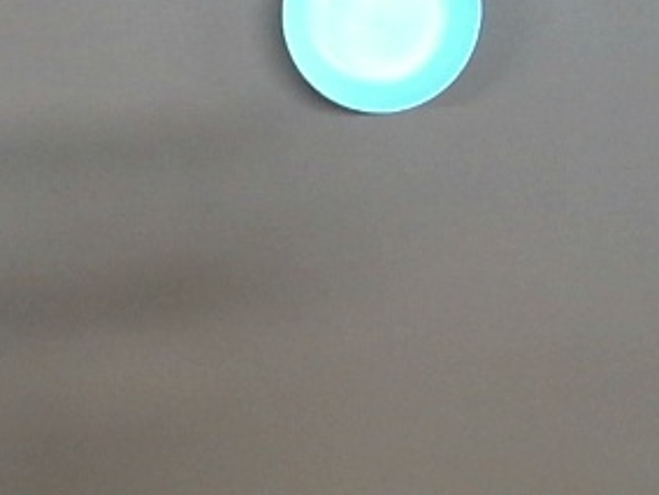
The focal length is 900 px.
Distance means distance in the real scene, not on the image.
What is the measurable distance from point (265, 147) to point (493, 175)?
15.6 cm

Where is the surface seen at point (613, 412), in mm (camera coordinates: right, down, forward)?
(204, 118, 667)

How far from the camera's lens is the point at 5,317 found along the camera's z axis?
63.8 cm

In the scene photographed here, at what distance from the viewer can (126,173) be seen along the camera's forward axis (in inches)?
24.03

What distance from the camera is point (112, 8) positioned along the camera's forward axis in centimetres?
57.9

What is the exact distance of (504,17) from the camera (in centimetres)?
58.7

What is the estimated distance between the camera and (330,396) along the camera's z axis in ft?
2.164

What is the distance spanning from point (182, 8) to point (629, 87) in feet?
0.988

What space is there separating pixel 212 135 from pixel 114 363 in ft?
0.599

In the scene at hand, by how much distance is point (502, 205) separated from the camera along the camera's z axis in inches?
24.50

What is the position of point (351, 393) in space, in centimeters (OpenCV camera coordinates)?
(1.5, 10.5, 66.0)

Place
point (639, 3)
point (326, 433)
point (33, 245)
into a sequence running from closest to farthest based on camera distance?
1. point (639, 3)
2. point (33, 245)
3. point (326, 433)

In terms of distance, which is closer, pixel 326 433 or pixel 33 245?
pixel 33 245

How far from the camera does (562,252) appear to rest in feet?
2.074

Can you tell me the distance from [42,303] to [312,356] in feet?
0.645

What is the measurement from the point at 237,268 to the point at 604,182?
0.846ft

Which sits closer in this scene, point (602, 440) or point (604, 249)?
point (604, 249)

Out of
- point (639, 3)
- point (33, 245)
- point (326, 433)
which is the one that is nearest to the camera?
point (639, 3)

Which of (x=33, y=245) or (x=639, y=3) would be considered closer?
(x=639, y=3)

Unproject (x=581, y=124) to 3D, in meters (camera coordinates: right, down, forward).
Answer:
(0.168, -0.083, 0.607)

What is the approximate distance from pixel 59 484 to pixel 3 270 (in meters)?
0.171

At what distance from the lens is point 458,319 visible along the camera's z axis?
0.645 meters

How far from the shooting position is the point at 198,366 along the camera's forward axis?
0.651 meters
